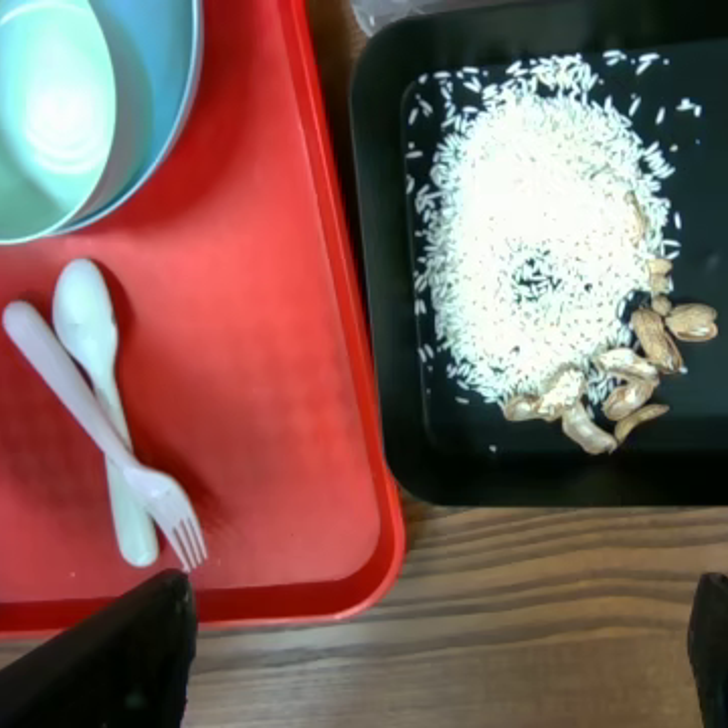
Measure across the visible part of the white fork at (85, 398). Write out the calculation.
True span: about 15.7 cm
Edges: (13, 303), (205, 558)
Apparent span = sqrt((205 - 13)^2 + (558 - 303)^2) = 319 px
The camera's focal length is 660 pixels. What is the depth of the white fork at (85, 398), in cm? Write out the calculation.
Distance from the camera = focal length * true span / apparent span = 660 * 15.7 / 319 = 32.5 cm
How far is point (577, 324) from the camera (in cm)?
27.9
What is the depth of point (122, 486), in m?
0.330
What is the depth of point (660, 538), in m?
0.299
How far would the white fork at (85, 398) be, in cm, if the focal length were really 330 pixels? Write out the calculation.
Distance from the camera = focal length * true span / apparent span = 330 * 15.7 / 319 = 16.2 cm
